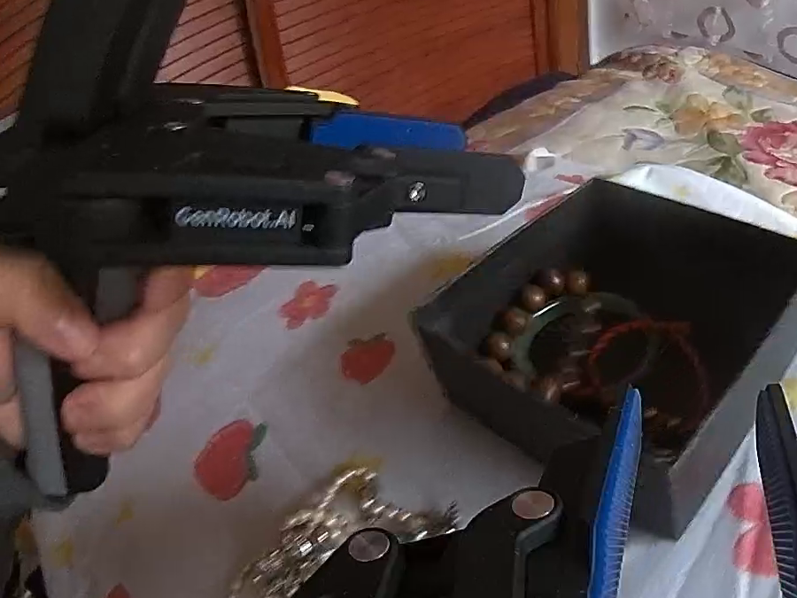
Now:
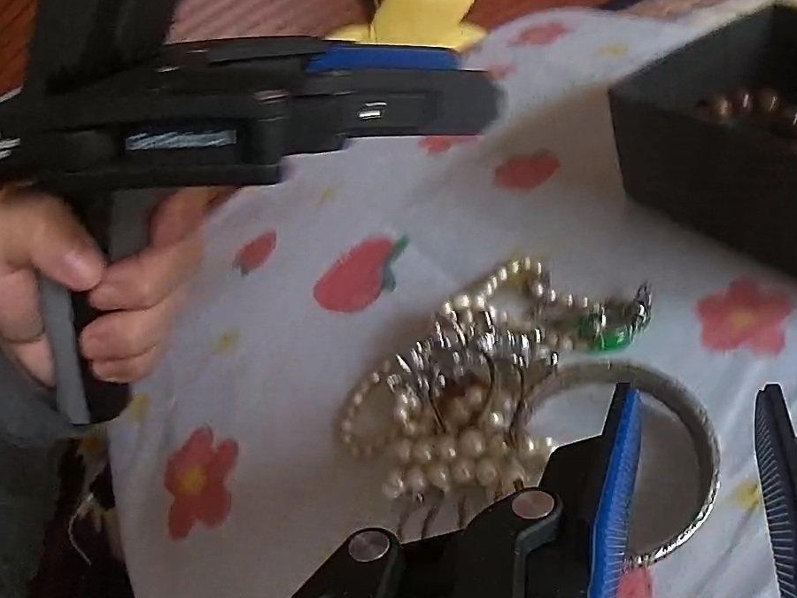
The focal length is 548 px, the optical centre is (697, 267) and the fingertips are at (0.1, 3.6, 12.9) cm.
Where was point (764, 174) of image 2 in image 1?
[537, 416]
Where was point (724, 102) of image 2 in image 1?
[535, 292]
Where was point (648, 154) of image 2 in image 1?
[450, 374]
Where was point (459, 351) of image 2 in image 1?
[306, 556]
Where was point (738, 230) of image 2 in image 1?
[531, 451]
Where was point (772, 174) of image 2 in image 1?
[543, 418]
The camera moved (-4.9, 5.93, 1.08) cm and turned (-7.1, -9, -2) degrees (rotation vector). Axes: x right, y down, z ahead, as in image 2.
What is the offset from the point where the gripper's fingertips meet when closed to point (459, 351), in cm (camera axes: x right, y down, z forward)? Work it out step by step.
Same point in image 1: (306, 556)
Lens distortion: too large to triangulate
Depth: about 16.9 cm
Right of the camera: about -8.0 cm
Down from the camera: about 2.8 cm
From the fingertips = (right, down, depth) - fingertips = (-8.0, 2.8, 16.9) - (0.1, 3.6, 12.9) = (-8.1, -0.8, 4.0) cm
Would the fingertips close on that exact spot? no
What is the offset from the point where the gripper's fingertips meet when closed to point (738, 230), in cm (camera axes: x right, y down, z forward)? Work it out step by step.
Same point in image 1: (531, 451)
Lens distortion: too large to triangulate
Depth: about 20.5 cm
Right of the camera = (x - centre x) * depth / focal length = (738 - 697) * 20.5 / 548 = 1.5 cm
Down from the camera = (y - centre y) * depth / focal length = (230 - 267) * 20.5 / 548 = -1.4 cm
From the fingertips = (right, down, depth) - fingertips = (1.5, -1.4, 20.5) - (0.1, 3.6, 12.9) = (1.4, -5.0, 7.6) cm
Would the fingertips close on that exact spot? no
